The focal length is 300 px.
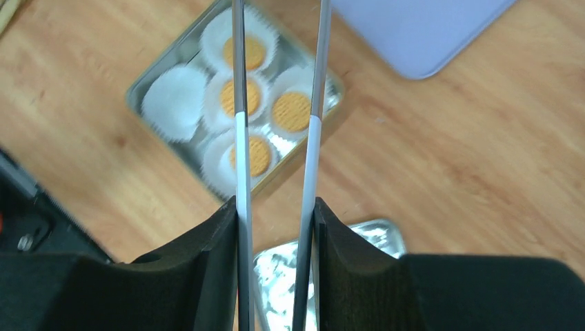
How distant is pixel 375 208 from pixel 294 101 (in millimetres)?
161

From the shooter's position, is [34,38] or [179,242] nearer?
[179,242]

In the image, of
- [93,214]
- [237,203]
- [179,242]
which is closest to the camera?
[179,242]

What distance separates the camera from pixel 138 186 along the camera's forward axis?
15.02 inches

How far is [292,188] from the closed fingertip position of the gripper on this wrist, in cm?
21.6

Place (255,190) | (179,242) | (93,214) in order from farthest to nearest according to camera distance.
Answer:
(93,214)
(255,190)
(179,242)

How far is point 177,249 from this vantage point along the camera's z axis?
0.081 m

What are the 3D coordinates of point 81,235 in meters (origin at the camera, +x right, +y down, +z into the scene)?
(-0.273, 0.094, 0.384)

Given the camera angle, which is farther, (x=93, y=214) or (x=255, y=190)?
(x=93, y=214)

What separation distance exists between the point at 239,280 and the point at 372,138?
11.10 inches

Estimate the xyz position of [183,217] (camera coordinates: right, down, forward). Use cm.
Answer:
(-13.4, 6.8, 37.4)

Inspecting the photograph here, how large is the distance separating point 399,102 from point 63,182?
447 millimetres

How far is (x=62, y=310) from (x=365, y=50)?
0.387 m

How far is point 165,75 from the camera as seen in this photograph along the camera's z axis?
363 millimetres

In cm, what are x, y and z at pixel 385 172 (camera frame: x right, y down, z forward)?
(11.6, 1.1, 35.7)

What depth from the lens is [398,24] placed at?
1.187ft

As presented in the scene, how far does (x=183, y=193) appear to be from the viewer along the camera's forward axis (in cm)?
37.6

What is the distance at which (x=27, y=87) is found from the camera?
0.402 m

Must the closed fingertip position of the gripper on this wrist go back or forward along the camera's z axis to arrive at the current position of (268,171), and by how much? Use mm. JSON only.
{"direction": "forward", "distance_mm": 201}

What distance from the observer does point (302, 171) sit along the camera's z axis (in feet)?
1.197

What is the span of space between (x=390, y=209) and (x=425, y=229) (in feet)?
0.156

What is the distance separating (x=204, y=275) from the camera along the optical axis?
7.4 cm

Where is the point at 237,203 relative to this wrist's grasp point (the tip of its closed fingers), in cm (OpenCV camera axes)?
(-1.7, -0.3, -2.0)

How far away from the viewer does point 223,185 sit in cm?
35.1

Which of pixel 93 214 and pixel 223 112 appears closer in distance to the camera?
pixel 223 112

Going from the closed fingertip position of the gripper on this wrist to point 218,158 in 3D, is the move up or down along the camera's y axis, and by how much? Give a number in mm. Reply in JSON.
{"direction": "up", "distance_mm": 26}

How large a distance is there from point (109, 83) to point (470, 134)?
1.520 feet
